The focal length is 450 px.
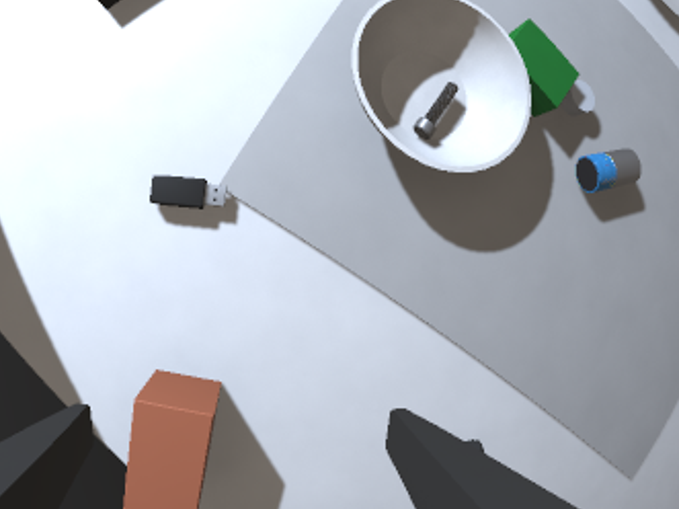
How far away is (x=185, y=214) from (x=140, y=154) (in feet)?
0.153

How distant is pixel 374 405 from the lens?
11.10 inches

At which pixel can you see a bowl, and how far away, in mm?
[423,64], 275 mm

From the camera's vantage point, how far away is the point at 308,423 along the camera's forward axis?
274 mm

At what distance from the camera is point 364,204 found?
0.274 m

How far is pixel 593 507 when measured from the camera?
32.9 centimetres

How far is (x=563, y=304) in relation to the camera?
305 mm

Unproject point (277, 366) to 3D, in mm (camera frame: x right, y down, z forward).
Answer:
(-37, 68, 269)

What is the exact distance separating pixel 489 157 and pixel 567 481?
0.269 m

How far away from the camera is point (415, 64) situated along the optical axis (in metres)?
0.274

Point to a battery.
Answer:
(608,169)

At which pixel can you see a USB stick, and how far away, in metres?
(185, 191), 0.243 metres

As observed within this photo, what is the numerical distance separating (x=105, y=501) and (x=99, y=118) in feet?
1.209

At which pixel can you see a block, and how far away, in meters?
(171,446), 0.203 meters

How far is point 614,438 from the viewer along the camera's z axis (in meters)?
0.324

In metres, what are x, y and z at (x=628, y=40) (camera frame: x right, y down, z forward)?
(0.262, -0.186, 0.317)

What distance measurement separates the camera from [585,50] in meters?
0.307

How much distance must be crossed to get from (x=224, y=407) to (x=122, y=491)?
0.264 metres

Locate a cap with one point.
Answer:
(579, 99)

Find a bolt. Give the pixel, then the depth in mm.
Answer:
(435, 111), 264 mm
